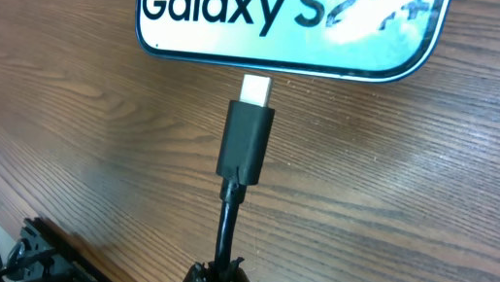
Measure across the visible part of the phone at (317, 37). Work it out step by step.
Real size ≈ 7.3 cm
Edges: (138, 37), (437, 37)
Size in the image = 437 - 138 = 299 px
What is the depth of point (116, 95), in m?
0.39
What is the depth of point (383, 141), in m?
0.24
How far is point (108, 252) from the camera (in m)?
0.38
